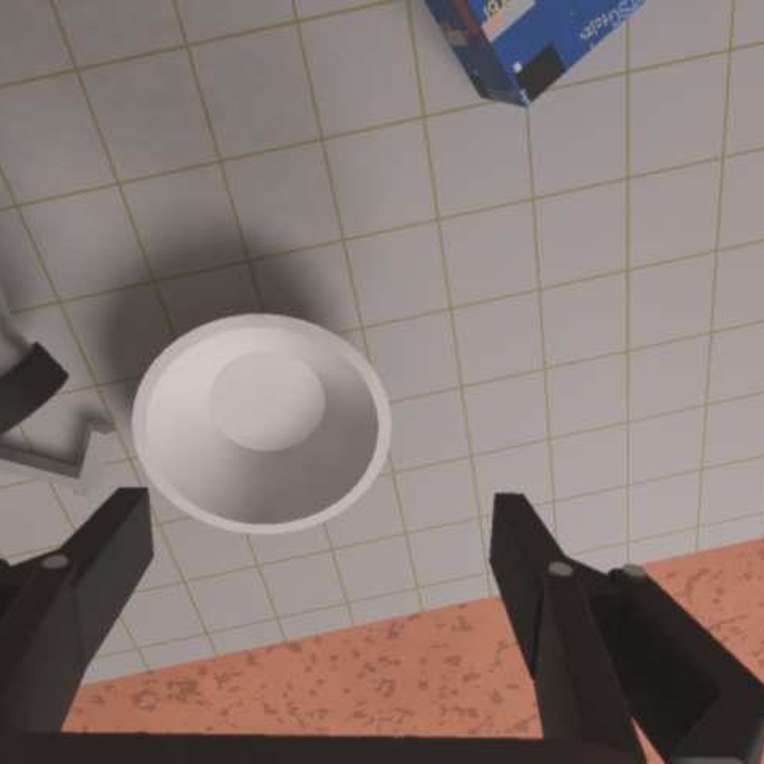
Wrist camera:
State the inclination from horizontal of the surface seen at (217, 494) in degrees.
52
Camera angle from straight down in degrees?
28
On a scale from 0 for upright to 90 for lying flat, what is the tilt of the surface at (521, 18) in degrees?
72
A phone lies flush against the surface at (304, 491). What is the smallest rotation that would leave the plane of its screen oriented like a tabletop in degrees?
51
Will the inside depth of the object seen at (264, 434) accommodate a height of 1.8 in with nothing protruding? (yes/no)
no
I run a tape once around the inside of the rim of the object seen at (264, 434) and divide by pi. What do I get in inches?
3.0
